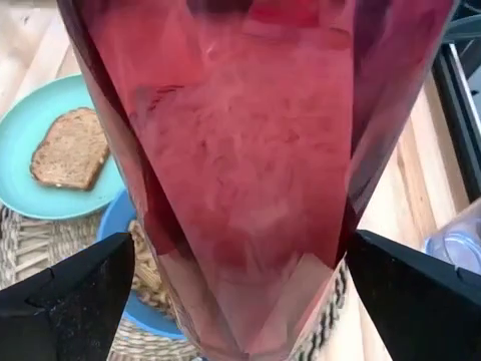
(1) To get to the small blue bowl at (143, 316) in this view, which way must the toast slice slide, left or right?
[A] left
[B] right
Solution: [B] right
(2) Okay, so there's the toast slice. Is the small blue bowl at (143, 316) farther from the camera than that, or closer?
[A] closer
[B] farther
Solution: [A] closer
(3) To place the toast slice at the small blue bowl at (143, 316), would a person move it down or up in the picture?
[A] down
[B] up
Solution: [A] down
